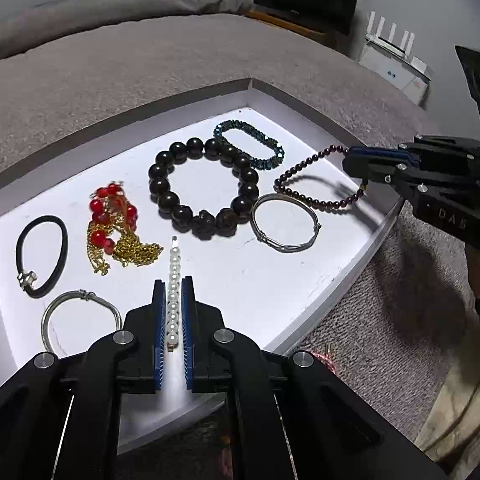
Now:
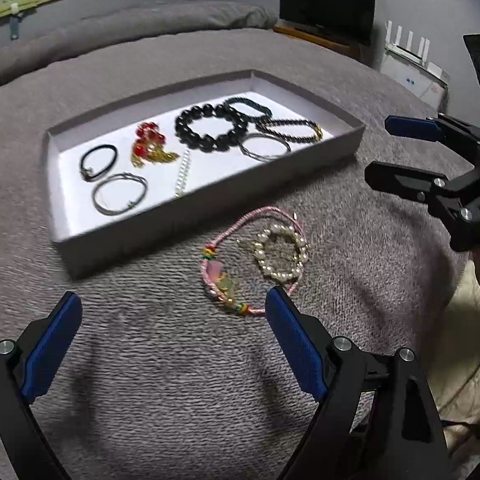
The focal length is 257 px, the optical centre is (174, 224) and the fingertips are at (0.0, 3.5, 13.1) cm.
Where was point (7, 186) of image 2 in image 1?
out of view
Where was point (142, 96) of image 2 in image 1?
[98, 129]
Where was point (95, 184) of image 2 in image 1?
[43, 307]
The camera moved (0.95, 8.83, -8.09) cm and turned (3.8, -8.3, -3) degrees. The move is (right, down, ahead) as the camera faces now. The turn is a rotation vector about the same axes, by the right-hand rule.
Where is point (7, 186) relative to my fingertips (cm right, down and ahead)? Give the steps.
Same point in image 1: out of view, so can't triangulate
Estimated depth ≈ 24.3 cm
Right of the camera ≈ -18.8 cm
Down from the camera ≈ -4.3 cm
Offset = (right, down, depth) - fingertips = (-18.8, -4.3, 24.3) - (0.0, 3.5, 13.1) = (-18.8, -7.8, 11.2) cm
Would closing now pinch that exact spot? no
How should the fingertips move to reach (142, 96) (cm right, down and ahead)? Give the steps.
Same point in image 1: (98, 129)
Lens distortion: too large to triangulate
Estimated depth ≈ 27.7 cm
Right of the camera ≈ -3.8 cm
Down from the camera ≈ -15.1 cm
Offset = (right, down, depth) - fingertips = (-3.8, -15.1, 27.7) - (0.0, 3.5, 13.1) = (-3.8, -18.6, 14.6) cm
Would closing now pinch that exact spot? no
